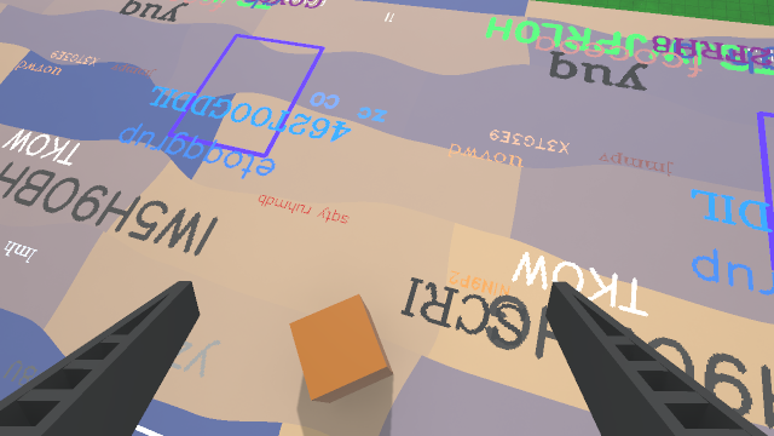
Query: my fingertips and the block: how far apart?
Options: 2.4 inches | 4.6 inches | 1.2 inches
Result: 2.4 inches
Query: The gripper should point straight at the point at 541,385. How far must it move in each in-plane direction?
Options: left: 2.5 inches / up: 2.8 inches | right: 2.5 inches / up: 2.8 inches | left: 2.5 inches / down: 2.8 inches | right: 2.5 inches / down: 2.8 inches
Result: right: 2.5 inches / down: 2.8 inches
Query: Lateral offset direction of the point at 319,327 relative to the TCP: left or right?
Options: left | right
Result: left
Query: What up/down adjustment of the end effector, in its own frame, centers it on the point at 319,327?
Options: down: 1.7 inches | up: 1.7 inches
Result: down: 1.7 inches
